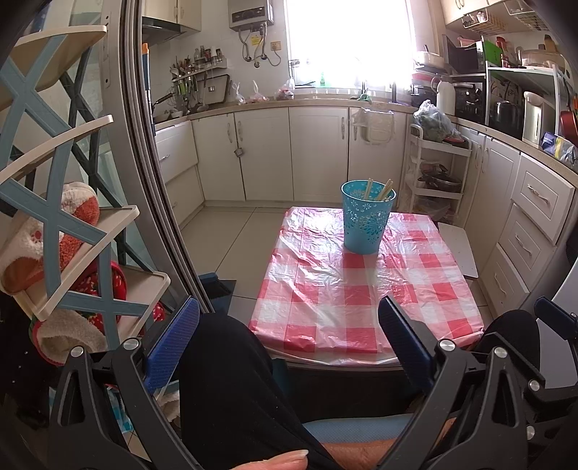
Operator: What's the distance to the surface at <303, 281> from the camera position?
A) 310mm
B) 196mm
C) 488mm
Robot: C
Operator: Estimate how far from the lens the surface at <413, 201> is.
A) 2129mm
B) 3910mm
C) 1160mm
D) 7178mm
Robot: C
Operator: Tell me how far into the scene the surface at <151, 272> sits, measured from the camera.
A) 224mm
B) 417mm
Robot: B
